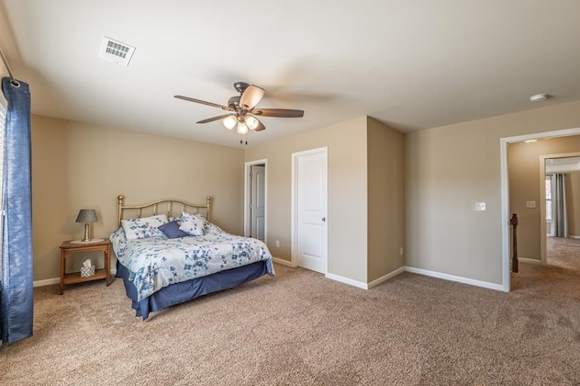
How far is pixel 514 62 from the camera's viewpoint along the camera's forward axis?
86.9 inches

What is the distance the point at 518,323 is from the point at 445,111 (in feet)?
8.40

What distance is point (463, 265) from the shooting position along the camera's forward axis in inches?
156

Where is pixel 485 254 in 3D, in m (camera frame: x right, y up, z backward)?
(2.85, -0.89, -3.77)

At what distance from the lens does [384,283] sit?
12.8ft

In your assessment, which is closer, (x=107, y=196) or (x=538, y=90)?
(x=538, y=90)

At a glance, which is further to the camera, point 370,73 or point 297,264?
point 297,264

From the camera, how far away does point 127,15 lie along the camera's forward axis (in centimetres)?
168

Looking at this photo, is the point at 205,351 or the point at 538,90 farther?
the point at 538,90

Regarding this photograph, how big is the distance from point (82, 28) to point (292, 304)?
3.16 metres

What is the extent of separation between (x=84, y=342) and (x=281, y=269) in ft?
9.29

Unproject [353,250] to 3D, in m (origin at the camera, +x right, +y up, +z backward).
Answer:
(0.94, -0.85, -3.83)

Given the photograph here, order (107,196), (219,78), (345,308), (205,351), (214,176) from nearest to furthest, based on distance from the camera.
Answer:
1. (205,351)
2. (219,78)
3. (345,308)
4. (107,196)
5. (214,176)

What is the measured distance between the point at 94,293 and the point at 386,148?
4.66 metres

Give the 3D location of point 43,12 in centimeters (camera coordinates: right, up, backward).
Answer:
(-159, 116, -167)

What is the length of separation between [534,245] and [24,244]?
294 inches

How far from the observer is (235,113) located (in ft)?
8.81

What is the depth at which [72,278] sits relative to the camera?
11.7 ft

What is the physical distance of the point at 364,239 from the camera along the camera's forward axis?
3.69m

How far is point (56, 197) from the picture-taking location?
385cm

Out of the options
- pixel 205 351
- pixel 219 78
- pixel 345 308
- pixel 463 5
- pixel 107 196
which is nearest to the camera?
pixel 463 5

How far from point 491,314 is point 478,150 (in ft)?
7.57

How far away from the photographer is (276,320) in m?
2.70
